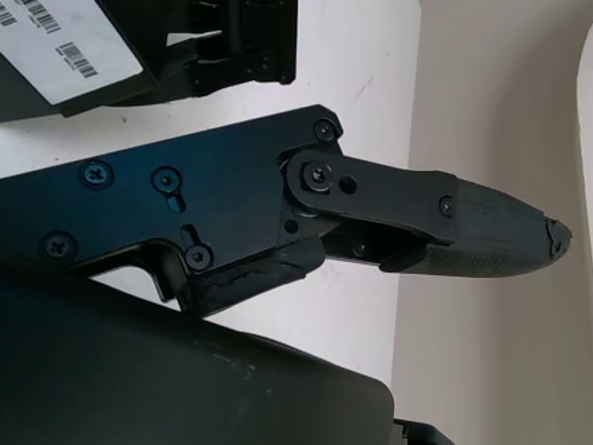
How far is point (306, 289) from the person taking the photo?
1.540ft

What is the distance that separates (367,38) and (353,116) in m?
0.127

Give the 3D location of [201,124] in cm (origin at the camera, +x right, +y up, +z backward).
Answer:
(-5.7, 5.9, -32.9)

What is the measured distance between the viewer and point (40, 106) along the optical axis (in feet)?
0.657

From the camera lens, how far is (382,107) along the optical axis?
26.29 inches

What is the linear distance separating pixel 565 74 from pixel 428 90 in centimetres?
23.5

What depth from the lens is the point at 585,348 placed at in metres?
0.680

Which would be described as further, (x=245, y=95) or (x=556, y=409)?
(x=556, y=409)

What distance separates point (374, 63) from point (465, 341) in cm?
41.9

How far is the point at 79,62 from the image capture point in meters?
0.184

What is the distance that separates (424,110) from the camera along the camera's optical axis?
37.22 inches

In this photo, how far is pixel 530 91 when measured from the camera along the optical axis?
0.863 meters

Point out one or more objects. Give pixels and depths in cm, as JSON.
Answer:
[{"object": "white barcode label", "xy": [34, 11], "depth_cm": 17.0}]

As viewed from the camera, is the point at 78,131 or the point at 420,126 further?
the point at 420,126

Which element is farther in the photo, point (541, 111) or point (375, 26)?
point (541, 111)

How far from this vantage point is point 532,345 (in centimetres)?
71.3

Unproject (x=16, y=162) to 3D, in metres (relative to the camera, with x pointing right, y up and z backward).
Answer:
(-0.111, 0.024, -0.223)

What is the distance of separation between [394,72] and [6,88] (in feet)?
1.964
